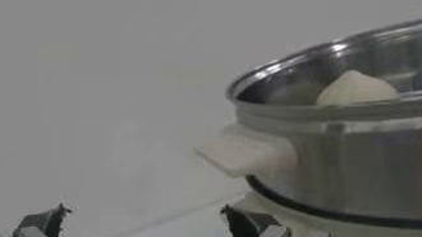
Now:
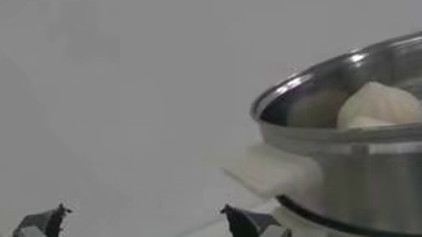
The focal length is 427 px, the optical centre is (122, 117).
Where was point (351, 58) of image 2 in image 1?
[332, 48]
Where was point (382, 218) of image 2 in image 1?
[354, 200]
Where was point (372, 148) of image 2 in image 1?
[347, 126]
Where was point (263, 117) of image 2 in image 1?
[240, 97]
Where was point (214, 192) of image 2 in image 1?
[190, 183]
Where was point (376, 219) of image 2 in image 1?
[347, 202]
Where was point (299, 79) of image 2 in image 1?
[279, 65]
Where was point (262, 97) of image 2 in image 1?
[240, 80]
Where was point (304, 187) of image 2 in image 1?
[276, 168]
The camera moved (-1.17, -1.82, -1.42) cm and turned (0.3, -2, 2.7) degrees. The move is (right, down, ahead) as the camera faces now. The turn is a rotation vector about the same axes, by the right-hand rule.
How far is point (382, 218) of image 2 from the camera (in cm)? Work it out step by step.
Match in image 1: (354, 200)
Lens distortion: small
Corrected for the turn = (354, 200) rotated by (-0.3, 2, -2.7) degrees = (378, 192)
Parallax in y = 192 - 218 = -26 px
Pixels from centre = 192 - 117 = 75 px
Depth = (focal length * move down - pixels from centre * move ahead) / parallax = (427 * (-1.82) - 75 * (-1.42)) / (-26) = (-777.14 - (-106.5)) / (-26) = -670.64 / (-26) = 25.8 cm
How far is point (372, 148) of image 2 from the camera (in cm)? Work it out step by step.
Match in image 1: (347, 126)
Lens distortion: small
Corrected for the turn = (347, 126) rotated by (-0.3, 2, -2.7) degrees = (367, 117)
Parallax in y = 117 - 148 = -31 px
Pixels from centre = 117 - 117 = 0 px
Depth = (focal length * move down - pixels from centre * move ahead) / parallax = (427 * (-1.82) - 0 * (-1.42)) / (-31) = (-777.14 - 0) / (-31) = -777.14 / (-31) = 25.1 cm
